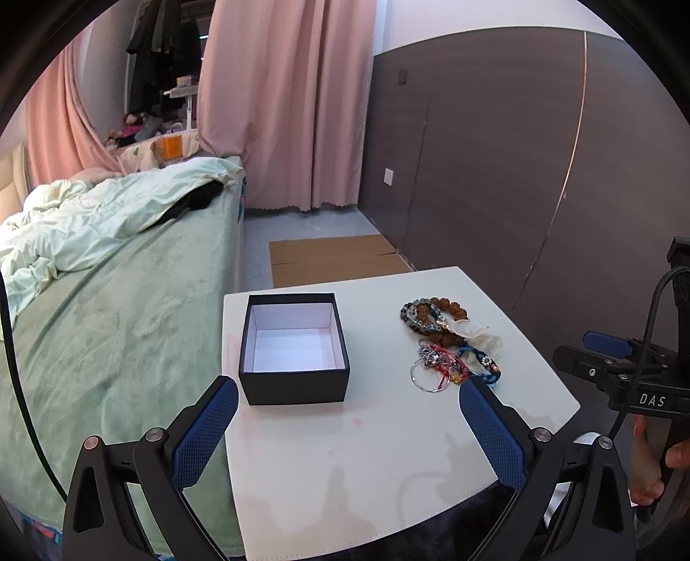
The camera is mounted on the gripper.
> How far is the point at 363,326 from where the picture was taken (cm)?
About 36.4 cm
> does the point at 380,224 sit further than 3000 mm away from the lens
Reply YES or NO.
NO
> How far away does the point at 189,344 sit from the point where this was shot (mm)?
About 306 mm
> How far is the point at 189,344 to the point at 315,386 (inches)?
About 7.5 in
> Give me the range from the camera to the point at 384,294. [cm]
About 42.2 cm
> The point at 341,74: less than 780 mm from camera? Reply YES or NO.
NO
